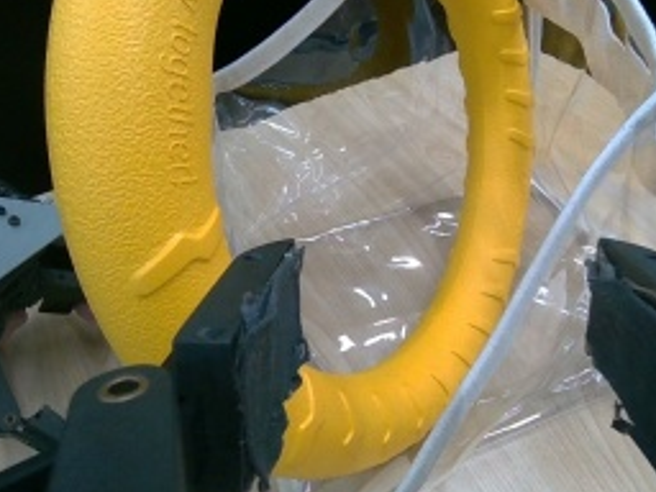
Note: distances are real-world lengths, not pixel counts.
Point (449, 131) is how far from point (590, 431)?
301mm.
Point (357, 147) is how far from point (326, 121)?
57mm.
Point (319, 155) is how far from point (483, 357)?
375mm.
Give me the range from the camera to point (319, 155).
504mm.
does the camera sit more than 220mm from point (590, 431)
(Y/N)
Y.
Tell me if point (357, 147) is nearer to the camera than 800mm. (Y/N)
Y.
Which lies at the greater depth: point (326, 121) or point (249, 65)?
Point (326, 121).
